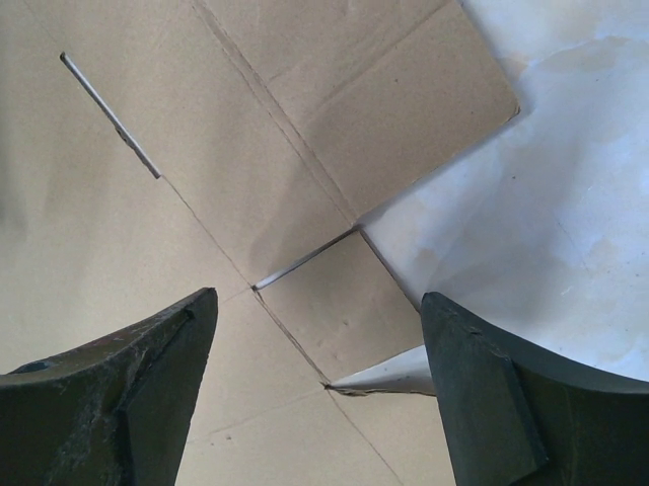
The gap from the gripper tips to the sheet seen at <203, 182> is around 6.6 centimeters.
